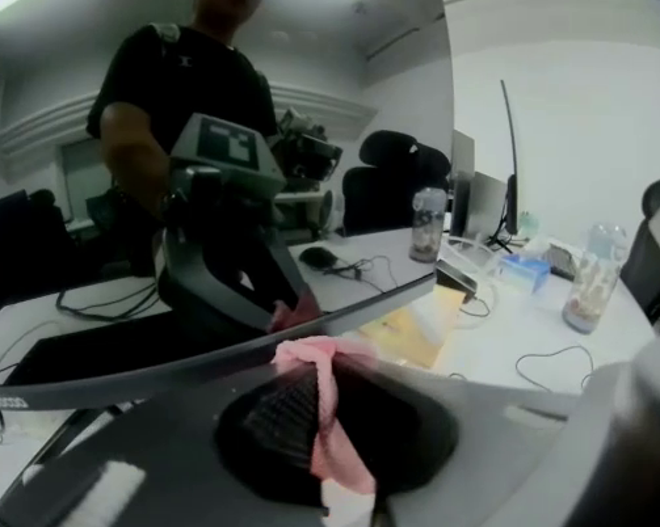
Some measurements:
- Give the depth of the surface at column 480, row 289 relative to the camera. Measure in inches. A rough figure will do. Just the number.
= 14
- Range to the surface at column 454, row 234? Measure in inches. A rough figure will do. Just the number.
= 22
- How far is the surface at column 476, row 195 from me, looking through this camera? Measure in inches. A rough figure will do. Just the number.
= 20
